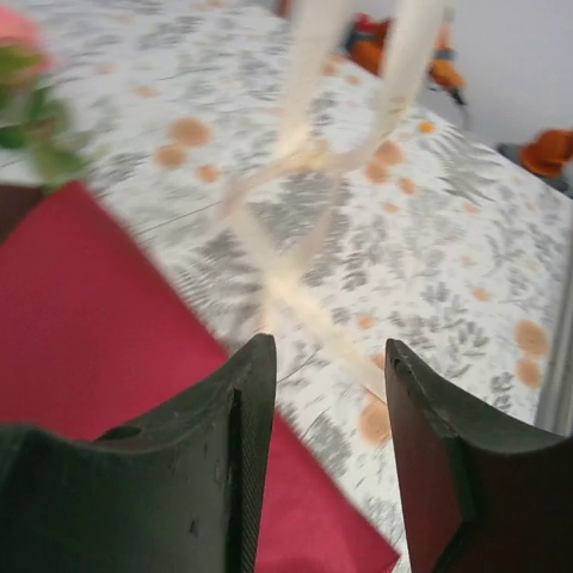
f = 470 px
Seen through the back of a slide of this image, which side holds the crimson paper at (79, 358), right or left? Answer in JSON.
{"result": "right"}
If we cropped this photo down to only its left half, would the part of the crimson paper at (79, 358) still be in it? Answer in JSON.
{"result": "yes"}
